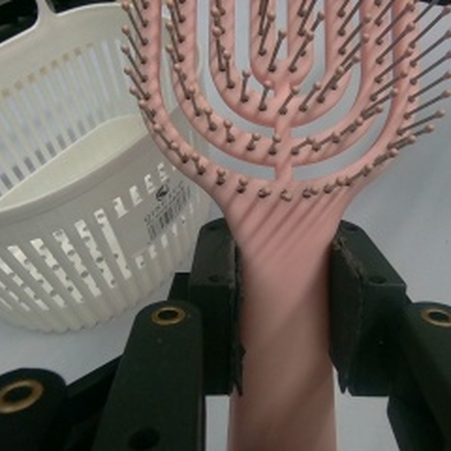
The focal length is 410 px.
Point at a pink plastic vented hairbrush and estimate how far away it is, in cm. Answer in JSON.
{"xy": [282, 96], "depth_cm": 7.7}
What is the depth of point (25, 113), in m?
0.227
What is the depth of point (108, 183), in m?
0.149
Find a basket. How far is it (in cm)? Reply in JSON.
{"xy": [12, 175], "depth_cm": 23.4}
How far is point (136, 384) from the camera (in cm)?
5.5
